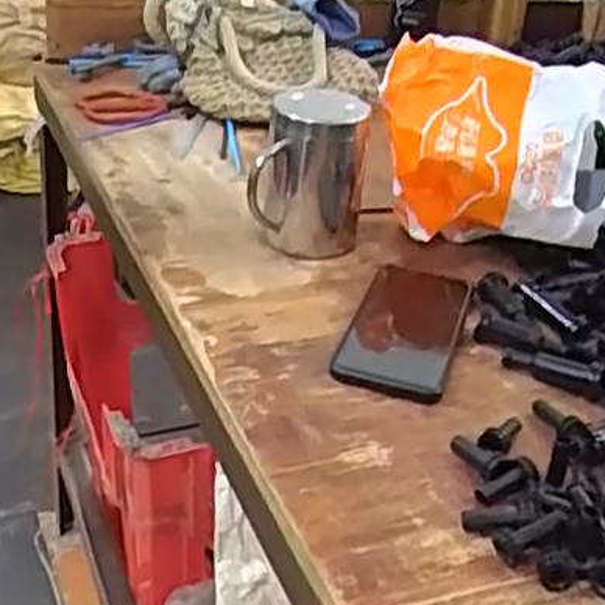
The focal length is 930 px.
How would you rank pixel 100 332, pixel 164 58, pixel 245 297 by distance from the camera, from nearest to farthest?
pixel 245 297 → pixel 164 58 → pixel 100 332

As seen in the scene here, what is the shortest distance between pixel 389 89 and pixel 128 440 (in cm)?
42.5

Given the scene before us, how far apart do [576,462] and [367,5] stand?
81.2cm

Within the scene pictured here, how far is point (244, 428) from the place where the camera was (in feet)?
1.828

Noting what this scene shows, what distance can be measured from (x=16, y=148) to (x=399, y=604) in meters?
1.962

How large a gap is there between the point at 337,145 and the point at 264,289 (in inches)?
4.99

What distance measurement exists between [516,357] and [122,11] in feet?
2.243

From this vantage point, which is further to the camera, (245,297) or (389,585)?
(245,297)

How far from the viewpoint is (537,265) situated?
2.443 ft

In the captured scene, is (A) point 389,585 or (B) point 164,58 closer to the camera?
(A) point 389,585

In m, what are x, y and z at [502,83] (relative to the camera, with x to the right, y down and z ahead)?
(0.163, -0.178, 0.749)

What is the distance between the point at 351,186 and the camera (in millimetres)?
743

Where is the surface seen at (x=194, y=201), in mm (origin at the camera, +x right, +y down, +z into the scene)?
(-97, -90, 824)

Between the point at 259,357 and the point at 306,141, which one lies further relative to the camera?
the point at 306,141

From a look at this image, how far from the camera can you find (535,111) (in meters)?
0.723

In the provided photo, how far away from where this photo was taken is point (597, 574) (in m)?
0.471

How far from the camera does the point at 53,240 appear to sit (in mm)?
1115

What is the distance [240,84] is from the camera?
38.92 inches

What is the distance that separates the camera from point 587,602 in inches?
18.37

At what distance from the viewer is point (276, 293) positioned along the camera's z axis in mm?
693

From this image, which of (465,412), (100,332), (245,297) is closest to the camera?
(465,412)

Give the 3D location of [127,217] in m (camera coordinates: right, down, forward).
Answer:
(-0.149, -0.072, 0.785)

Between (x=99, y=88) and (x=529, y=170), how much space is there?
21.59 inches
